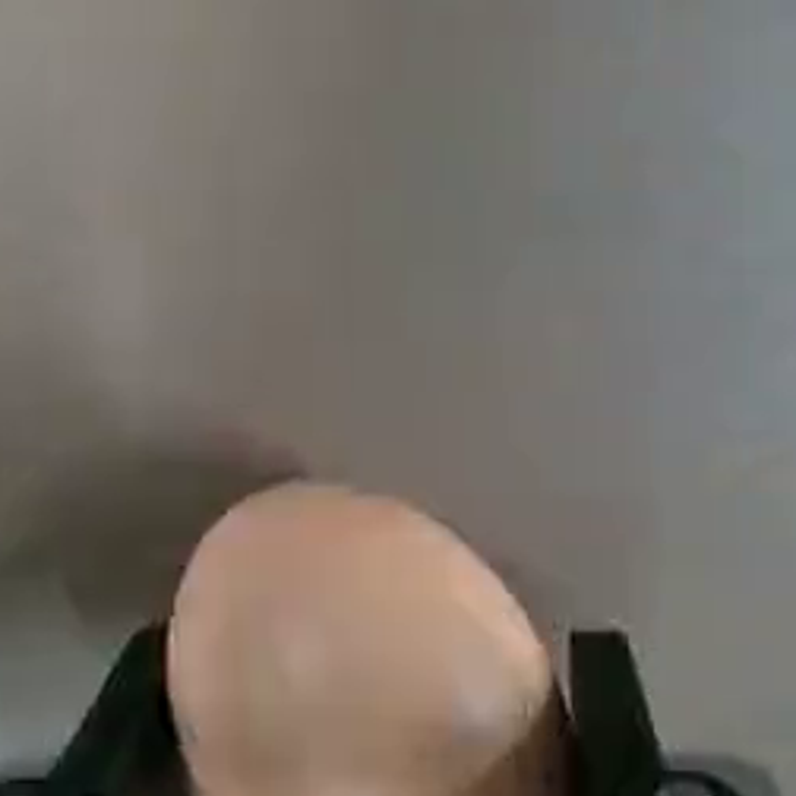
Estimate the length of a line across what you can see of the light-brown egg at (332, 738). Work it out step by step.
Actual span ≈ 4.1 cm
Opposite edges: (183, 765), (559, 697)
Span in the image = √((559 − 183)² + (765 − 697)²) = 382 px
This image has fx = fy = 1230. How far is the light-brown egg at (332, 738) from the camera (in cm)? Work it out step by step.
Distance = focal length × actual span ÷ span in the image = 1230 × 4.1 ÷ 382 = 13.2 cm
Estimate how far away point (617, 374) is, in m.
0.170
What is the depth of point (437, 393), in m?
0.163
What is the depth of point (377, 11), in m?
0.155
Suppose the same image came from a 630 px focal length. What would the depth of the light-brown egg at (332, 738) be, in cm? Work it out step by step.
Distance = focal length × actual span ÷ span in the image = 630 × 4.1 ÷ 382 = 6.8 cm
